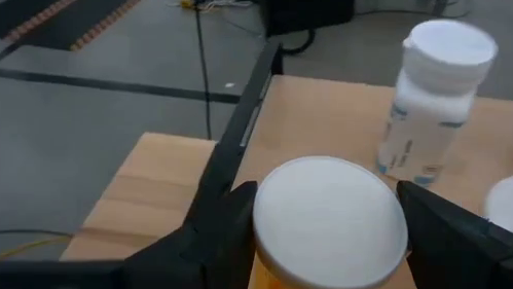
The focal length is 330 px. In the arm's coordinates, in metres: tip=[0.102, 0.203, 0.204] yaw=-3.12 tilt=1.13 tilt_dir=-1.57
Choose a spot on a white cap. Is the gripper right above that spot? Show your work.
White cap: at (326, 222)
Going straight down, the gripper lands at: (330, 198)
Error right in the image ≈ -0.003 m
Error up in the image ≈ -0.015 m
Image right, in the arm's axes = (cos(yaw), sin(yaw)) = (cos(-3.12), sin(-3.12)) = (-1.000, -0.022)
Image up, in the arm's axes = (-sin(yaw), cos(yaw)) = (0.022, -1.000)
Move = error right × image right + error up × image up = -0.003 × (-1.000, -0.022) + (-0.015) × (0.022, -1.000) = (0.003, 0.015) m
Target = tip + move = (0.102, 0.203) + (0.003, 0.015) = (0.105, 0.218) m
Distance to move = √(0.003² + 0.015²) = 0.015 m
Lined up (within 0.02 m)? 0.015 < 0.02, so yes
